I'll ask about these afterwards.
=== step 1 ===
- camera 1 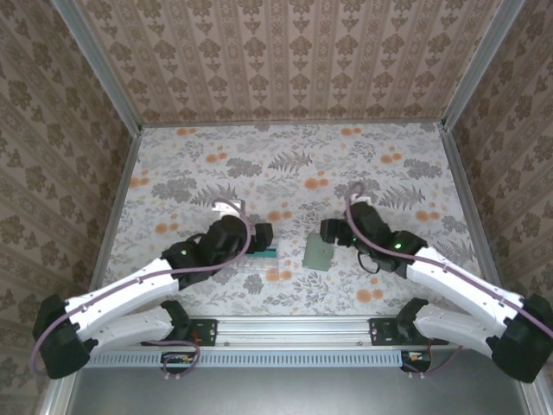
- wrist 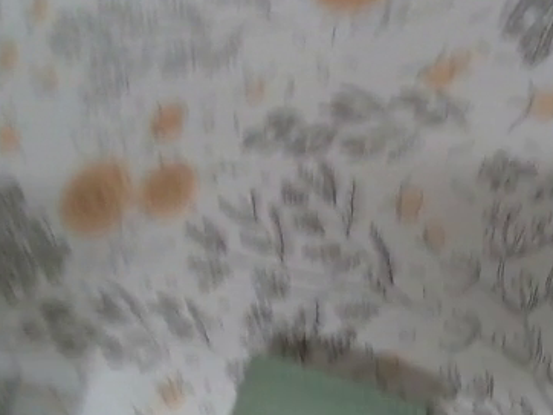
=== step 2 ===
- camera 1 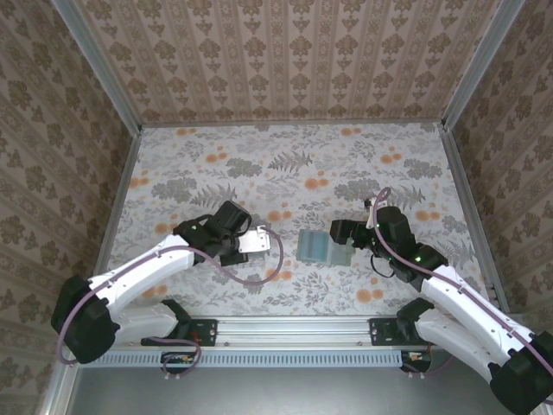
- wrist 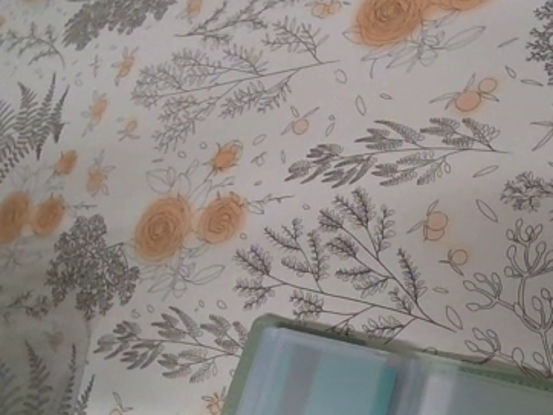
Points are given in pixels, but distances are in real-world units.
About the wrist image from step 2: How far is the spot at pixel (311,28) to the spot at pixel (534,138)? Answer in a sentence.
It's about 153 mm.
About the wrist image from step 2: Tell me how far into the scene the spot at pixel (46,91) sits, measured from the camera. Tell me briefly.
About 476 mm.
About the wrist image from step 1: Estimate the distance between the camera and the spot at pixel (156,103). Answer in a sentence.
I'd estimate 321 mm.
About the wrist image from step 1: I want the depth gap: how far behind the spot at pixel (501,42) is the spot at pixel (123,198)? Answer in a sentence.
My estimate is 45 mm.
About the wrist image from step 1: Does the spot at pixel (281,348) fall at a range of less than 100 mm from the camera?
nope
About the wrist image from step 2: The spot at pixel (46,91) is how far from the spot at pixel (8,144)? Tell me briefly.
Best guess: 50 mm.
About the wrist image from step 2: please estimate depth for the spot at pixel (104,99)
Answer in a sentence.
It's roughly 429 mm from the lens.
